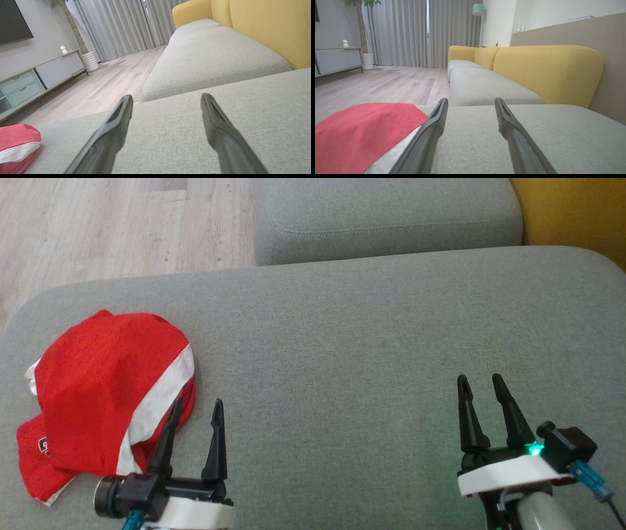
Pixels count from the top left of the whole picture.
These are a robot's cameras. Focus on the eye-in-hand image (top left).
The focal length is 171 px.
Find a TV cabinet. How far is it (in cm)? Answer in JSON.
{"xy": [12, 86], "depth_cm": 184.9}
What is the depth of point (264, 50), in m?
0.667
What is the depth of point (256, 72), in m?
0.564
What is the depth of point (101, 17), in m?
3.702
